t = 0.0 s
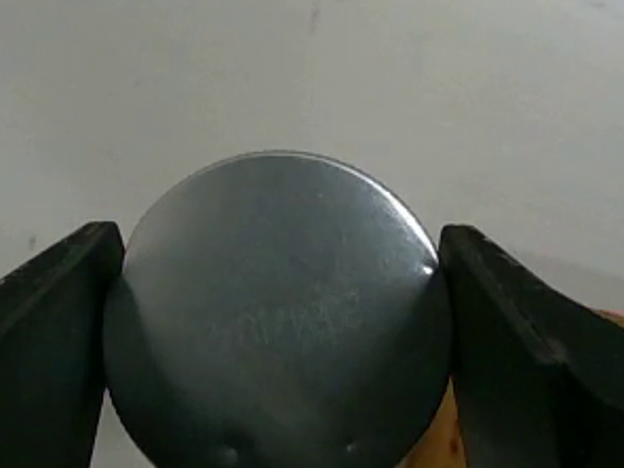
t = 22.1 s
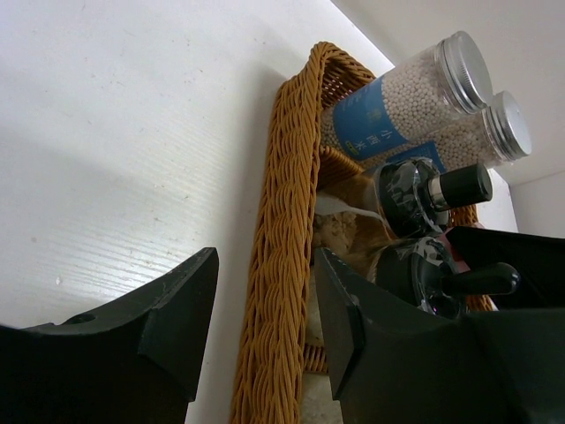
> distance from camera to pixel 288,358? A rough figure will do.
The range from the camera to pixel 288,358 is 19 cm.
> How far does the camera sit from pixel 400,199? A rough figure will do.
Pixel 400,199 has a depth from the camera of 22 cm.
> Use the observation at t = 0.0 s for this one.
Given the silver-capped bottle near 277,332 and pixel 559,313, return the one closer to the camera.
Depth-wise, of the silver-capped bottle near 277,332 and pixel 559,313, the nearer is pixel 559,313.
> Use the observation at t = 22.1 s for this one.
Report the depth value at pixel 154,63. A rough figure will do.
Pixel 154,63 is at a depth of 26 cm.
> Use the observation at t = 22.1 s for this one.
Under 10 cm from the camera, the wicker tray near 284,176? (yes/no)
No
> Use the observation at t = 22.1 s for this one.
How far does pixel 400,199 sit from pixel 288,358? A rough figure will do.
As the crow flies, pixel 288,358 to pixel 400,199 is 12 cm.
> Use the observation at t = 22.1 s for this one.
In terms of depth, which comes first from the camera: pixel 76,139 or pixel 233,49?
Comparing pixel 76,139 and pixel 233,49, the smaller distance from the camera belongs to pixel 76,139.
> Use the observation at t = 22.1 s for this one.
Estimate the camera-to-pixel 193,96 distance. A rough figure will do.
The range from the camera to pixel 193,96 is 27 cm.
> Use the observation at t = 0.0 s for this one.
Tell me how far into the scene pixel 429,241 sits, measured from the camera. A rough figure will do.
Pixel 429,241 is at a depth of 14 cm.
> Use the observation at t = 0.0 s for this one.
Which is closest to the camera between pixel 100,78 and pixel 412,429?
Of pixel 100,78 and pixel 412,429, nearest the camera position is pixel 412,429.
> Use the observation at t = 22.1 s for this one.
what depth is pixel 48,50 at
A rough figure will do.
The camera is separated from pixel 48,50 by 21 cm.
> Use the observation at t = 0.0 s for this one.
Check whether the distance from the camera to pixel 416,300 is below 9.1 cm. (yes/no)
No
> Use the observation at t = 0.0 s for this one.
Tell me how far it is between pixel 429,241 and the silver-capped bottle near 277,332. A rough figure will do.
Measured point to point, pixel 429,241 and the silver-capped bottle near 277,332 are 3 cm apart.
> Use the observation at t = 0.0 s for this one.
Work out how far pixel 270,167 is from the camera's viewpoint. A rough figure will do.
Measured from the camera, pixel 270,167 is 14 cm away.
